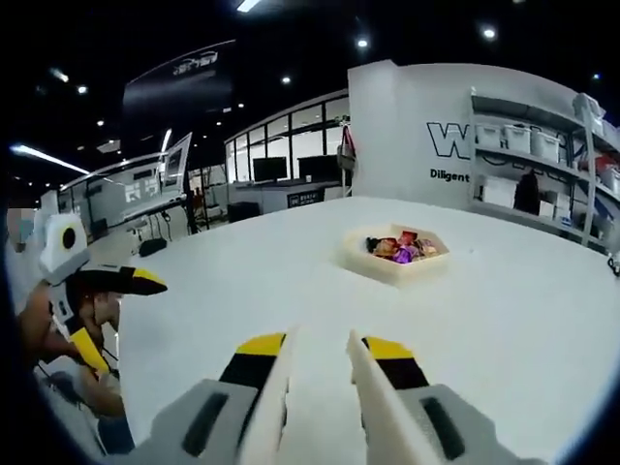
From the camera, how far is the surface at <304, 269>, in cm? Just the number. 34.0
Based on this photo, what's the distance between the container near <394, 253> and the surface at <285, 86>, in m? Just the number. 4.267
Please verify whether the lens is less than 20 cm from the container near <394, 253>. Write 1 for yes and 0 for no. 0
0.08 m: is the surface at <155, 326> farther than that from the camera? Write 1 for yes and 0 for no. 1
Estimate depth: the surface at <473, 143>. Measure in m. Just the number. 1.281
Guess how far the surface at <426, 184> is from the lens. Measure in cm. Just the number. 222.6
